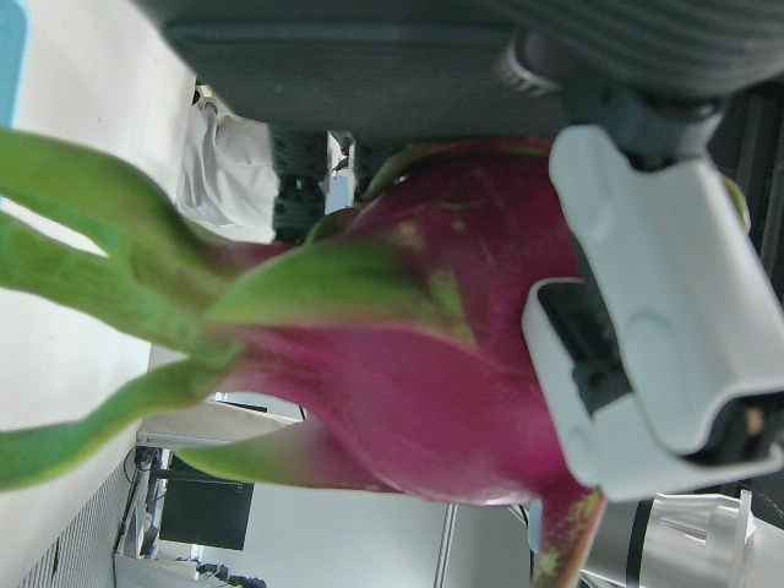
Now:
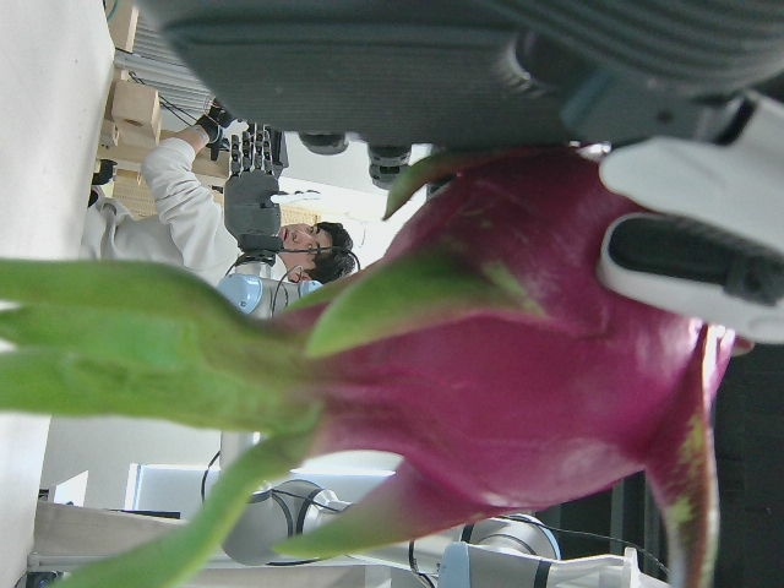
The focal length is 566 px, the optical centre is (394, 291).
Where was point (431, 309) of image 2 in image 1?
moved
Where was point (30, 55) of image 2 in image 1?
out of view
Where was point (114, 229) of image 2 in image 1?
[215, 129]
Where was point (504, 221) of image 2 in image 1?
moved
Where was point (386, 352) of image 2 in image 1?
moved
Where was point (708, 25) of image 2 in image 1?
on the gripper
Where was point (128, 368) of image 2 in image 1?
moved
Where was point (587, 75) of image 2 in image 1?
on the gripper
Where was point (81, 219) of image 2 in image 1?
[186, 117]
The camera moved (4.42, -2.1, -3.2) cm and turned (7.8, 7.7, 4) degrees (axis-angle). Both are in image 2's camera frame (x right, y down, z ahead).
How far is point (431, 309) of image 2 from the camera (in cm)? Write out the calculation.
Same point in image 1: it moved, so can't triangulate
Depth by eye ≈ 10.4 cm
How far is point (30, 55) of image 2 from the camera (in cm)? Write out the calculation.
Same point in image 1: out of view, so can't triangulate
Depth by eye ≈ 81.6 cm
